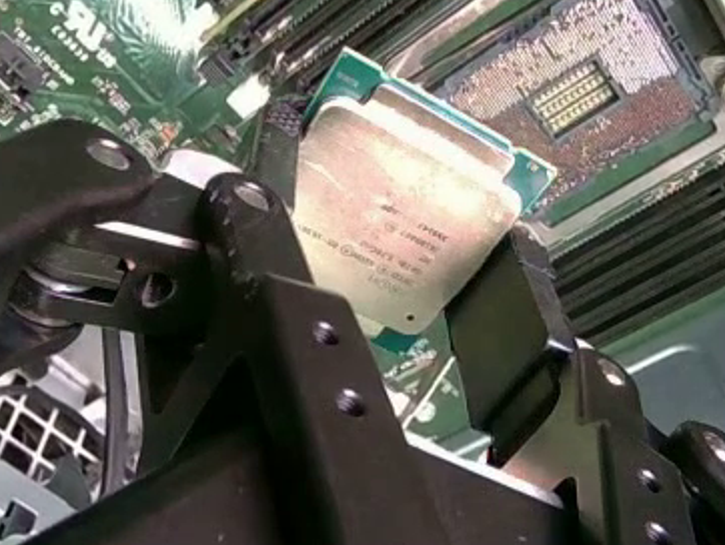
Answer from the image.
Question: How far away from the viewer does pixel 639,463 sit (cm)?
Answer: I'd say 10.5 centimetres.

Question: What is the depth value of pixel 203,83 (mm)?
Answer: Estimated at 207 millimetres.

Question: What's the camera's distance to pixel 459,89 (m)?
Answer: About 0.205 metres from the camera.

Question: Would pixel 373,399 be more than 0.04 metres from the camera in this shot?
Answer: yep

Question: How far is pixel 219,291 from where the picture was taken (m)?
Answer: Looks like 0.107 metres.

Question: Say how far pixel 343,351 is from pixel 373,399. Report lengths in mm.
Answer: Around 7 millimetres.

